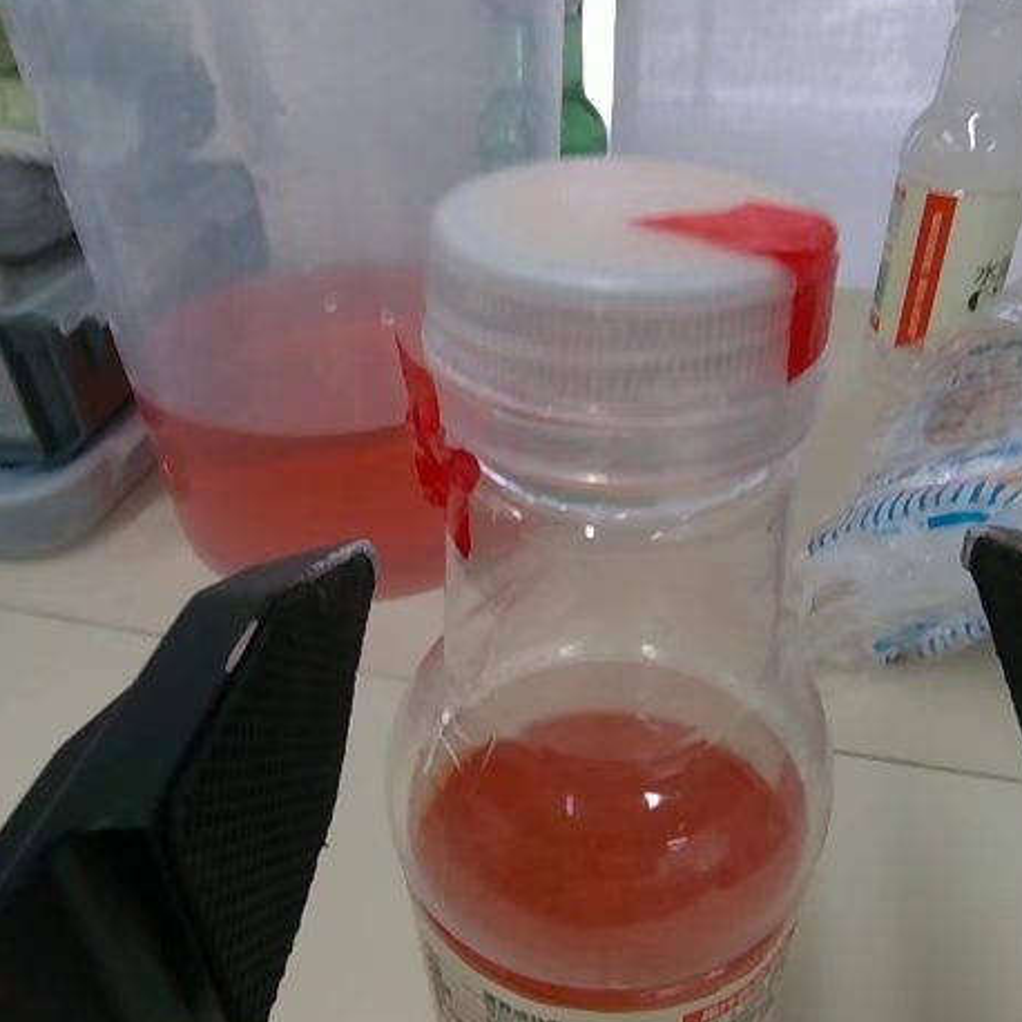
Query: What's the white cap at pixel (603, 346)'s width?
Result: I'd say 30 mm.
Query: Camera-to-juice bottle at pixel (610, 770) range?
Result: Looks like 106 mm.
